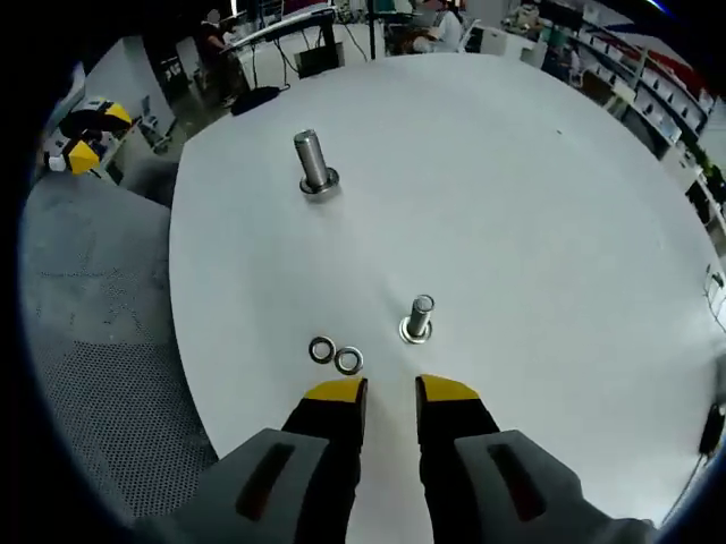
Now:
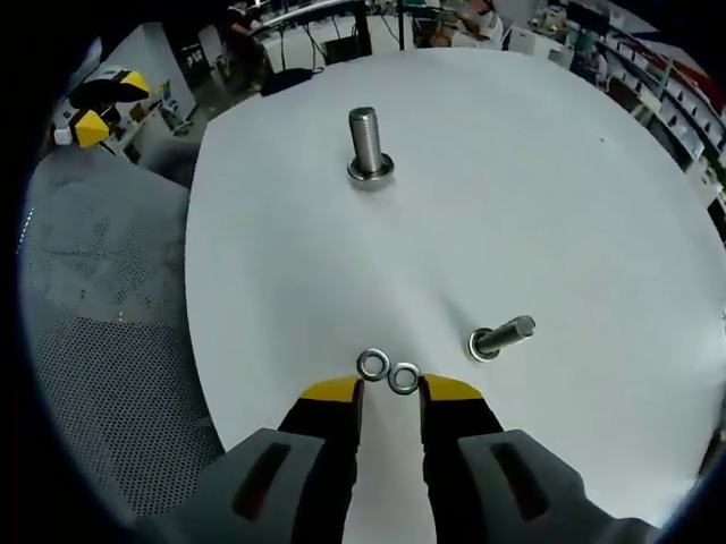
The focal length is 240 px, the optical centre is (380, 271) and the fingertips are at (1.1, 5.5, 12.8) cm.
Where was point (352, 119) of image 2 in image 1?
[296, 142]
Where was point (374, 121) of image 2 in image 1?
[316, 142]
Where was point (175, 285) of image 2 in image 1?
[160, 302]
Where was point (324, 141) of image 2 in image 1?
[285, 158]
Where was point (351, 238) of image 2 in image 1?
[303, 245]
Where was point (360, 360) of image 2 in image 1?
[311, 348]
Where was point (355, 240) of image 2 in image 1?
[306, 246]
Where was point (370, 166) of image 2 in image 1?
[318, 180]
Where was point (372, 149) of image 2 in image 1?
[317, 166]
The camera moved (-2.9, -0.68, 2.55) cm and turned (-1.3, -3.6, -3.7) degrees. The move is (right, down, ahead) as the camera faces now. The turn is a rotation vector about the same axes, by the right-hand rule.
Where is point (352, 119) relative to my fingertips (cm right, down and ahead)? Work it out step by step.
Match in image 1: (296, 142)
Lens distortion: too large to triangulate
Depth ≈ 13.4 cm
Right of the camera ≈ -1.9 cm
Down from the camera ≈ -10.0 cm
From the fingertips = (right, down, depth) - fingertips = (-1.9, -10.0, 13.4) - (1.1, 5.5, 12.8) = (-3.0, -15.5, 0.6) cm
Between the fingers? no
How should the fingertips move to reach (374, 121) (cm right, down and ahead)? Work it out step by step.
Match in image 1: (316, 142)
Lens distortion: too large to triangulate
Depth ≈ 13.8 cm
Right of the camera ≈ -0.4 cm
Down from the camera ≈ -10.0 cm
From the fingertips = (right, down, depth) - fingertips = (-0.4, -10.0, 13.8) - (1.1, 5.5, 12.8) = (-1.5, -15.5, 1.0) cm
Between the fingers? no
